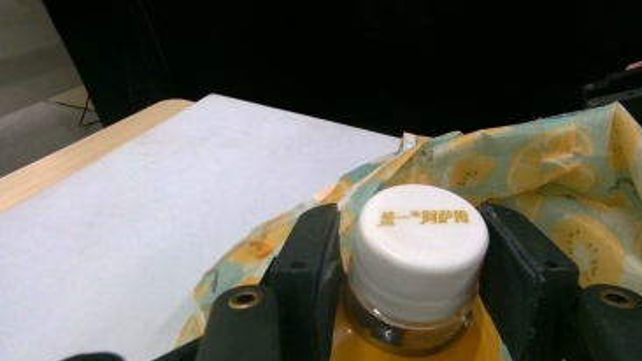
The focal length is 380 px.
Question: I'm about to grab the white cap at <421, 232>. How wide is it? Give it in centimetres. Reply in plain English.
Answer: A gripper closing on the white cap at <421, 232> needs an opening of about 2.3 centimetres.

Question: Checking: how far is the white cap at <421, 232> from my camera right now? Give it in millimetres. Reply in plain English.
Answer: The range from the camera to the white cap at <421, 232> is 70 millimetres.

